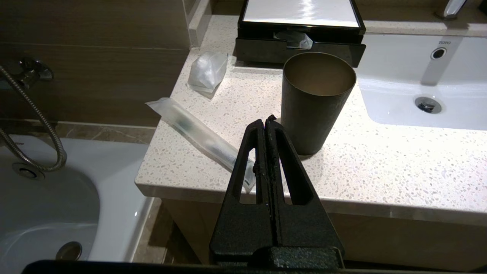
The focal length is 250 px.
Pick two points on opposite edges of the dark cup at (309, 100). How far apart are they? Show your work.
Real span ≈ 7.0 cm
Edge pixels: (282, 86), (338, 116)
Apparent span = √((338 - 282)² + (116 - 86)²) = 64 px
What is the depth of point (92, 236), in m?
0.89
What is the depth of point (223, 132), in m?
0.35
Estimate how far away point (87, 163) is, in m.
0.60
